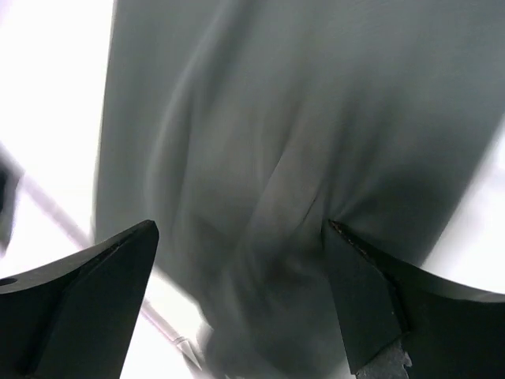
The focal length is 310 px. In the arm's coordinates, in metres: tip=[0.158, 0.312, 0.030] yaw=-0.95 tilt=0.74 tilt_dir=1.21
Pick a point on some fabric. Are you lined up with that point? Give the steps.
Fabric: at (263, 120)
Going straight down, the gripper lands at: (253, 218)
Offset right in the picture ≈ 0.004 m
Offset up in the picture ≈ 0.050 m
Picture right, in the arm's axes = (cos(yaw), sin(yaw)) = (cos(-0.95), sin(-0.95)) = (0.582, -0.813)
Picture up, in the arm's axes = (-sin(yaw), cos(yaw)) = (0.813, 0.582)
Move = offset right × picture right + offset up × picture up = 0.004 × (0.582, -0.813) + 0.050 × (0.813, 0.582) = (0.043, 0.026) m
Goal = tip + move = (0.158, 0.312) + (0.043, 0.026) = (0.201, 0.338) m
Distance to move = √(0.043² + 0.026²) = 0.050 m
Lined up (within 0.02 m)? 0.050 ≥ 0.02, so no
